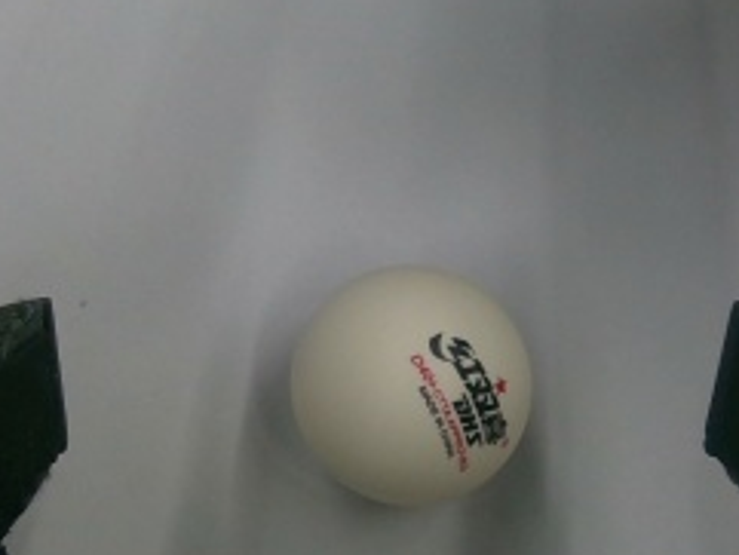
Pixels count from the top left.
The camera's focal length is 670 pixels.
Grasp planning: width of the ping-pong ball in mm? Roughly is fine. ~35 millimeters
